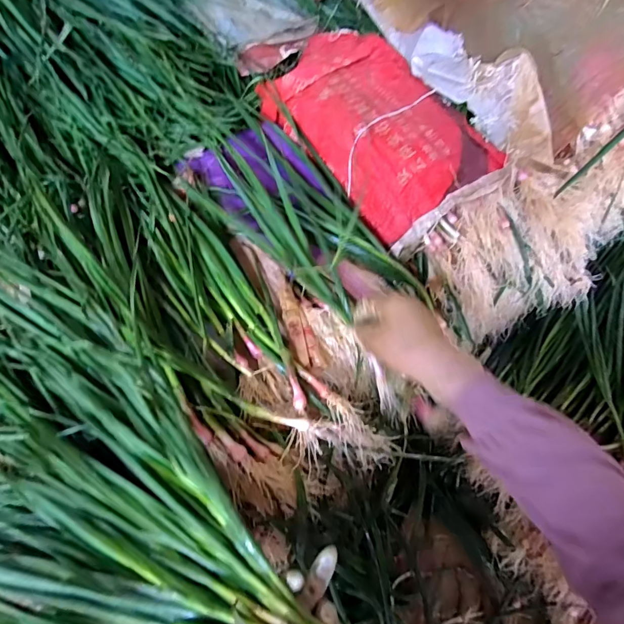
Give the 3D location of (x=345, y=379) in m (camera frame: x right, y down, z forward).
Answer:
(0.042, 0.085, 0.508)

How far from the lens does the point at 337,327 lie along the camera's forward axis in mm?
508

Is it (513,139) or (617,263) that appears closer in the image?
(513,139)

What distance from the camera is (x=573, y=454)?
0.313 metres

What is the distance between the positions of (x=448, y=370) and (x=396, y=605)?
39.8cm

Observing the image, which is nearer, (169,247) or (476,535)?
(169,247)

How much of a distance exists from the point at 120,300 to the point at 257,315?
0.519 ft

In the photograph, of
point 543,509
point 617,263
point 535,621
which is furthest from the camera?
point 617,263

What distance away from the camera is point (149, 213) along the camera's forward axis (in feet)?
1.883

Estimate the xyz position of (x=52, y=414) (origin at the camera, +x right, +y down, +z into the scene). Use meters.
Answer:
(-0.317, 0.126, 0.495)

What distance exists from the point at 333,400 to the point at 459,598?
38.5 centimetres

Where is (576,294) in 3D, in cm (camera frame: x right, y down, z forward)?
(38.1, -2.5, 58.4)

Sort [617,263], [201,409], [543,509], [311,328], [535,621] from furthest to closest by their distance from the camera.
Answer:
[617,263]
[535,621]
[311,328]
[201,409]
[543,509]

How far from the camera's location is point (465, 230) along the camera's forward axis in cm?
52.2

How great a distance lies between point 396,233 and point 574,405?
344 mm

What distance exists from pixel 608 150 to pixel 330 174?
0.360m

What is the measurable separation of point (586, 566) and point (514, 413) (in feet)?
0.372

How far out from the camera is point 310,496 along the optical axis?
0.428 meters

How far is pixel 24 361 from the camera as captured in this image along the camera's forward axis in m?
0.515

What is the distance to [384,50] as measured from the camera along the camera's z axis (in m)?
0.597

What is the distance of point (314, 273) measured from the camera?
0.478 meters

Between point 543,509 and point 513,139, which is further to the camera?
point 513,139

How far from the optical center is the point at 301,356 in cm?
48.3
